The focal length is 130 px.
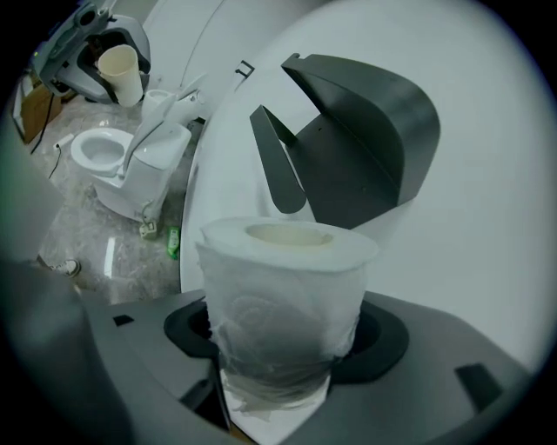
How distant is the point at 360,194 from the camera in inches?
4.60

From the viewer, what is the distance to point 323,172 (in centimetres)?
15.0

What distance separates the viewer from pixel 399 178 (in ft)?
0.264

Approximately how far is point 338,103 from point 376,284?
17.9 centimetres

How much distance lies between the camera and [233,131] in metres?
0.434

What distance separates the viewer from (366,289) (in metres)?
0.099

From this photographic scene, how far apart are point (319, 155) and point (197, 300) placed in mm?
192

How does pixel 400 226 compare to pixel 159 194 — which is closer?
pixel 400 226

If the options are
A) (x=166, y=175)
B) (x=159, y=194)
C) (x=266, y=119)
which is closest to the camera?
(x=266, y=119)

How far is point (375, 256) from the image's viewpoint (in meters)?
0.100

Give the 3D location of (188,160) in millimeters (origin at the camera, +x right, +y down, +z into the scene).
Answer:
(-963, -639, 1150)

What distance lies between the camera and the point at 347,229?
0.398 feet

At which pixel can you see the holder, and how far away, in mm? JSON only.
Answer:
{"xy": [365, 147], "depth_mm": 117}

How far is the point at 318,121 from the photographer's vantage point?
0.164 meters

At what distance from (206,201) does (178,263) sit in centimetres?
63.4

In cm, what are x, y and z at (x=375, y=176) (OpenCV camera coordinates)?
(9.3, -4.3, 10.8)

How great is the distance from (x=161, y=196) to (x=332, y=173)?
33.13 inches

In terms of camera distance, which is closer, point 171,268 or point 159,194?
point 159,194

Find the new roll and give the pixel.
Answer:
(282,304)
